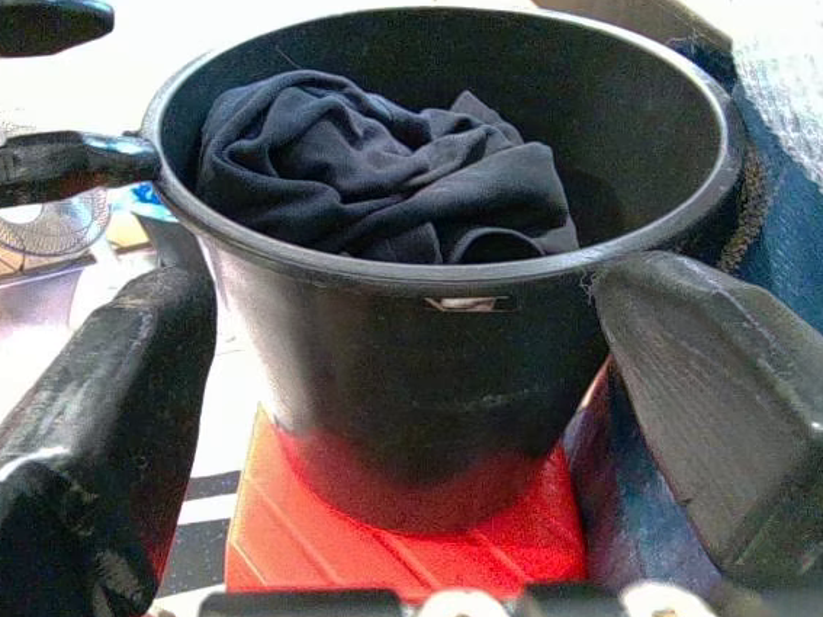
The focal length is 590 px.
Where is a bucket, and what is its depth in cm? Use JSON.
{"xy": [421, 399], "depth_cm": 28.1}
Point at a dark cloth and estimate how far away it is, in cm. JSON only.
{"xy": [314, 163], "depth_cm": 31.3}
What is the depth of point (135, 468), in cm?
6.4
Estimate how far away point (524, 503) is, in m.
0.44
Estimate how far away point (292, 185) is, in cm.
29.5
